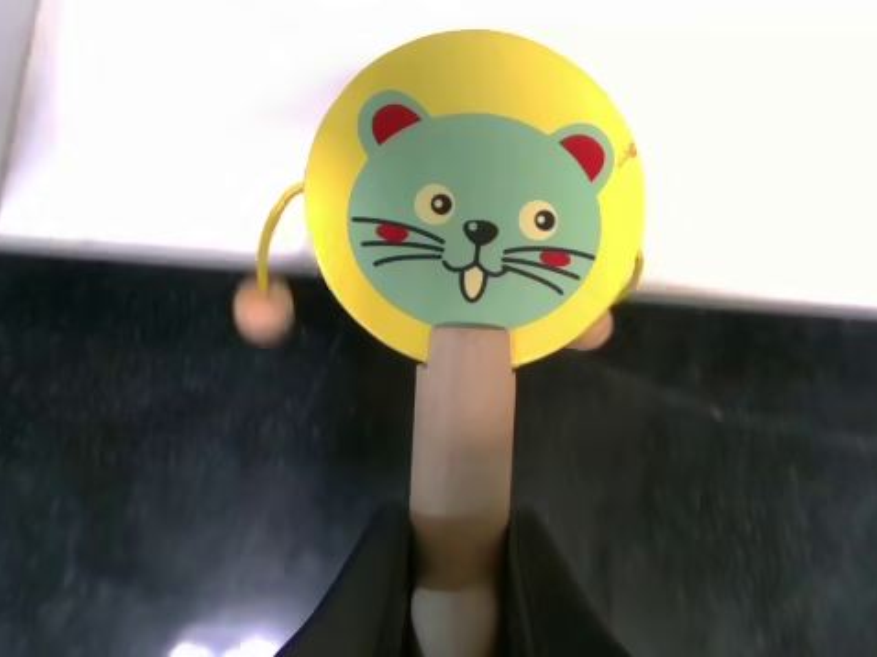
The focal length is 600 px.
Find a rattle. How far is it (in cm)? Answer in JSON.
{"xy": [470, 188], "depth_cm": 9.4}
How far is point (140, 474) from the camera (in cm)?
21.2
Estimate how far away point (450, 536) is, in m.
0.09
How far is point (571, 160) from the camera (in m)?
0.10
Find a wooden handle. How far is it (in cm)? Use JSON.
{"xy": [463, 434], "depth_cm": 9.3}
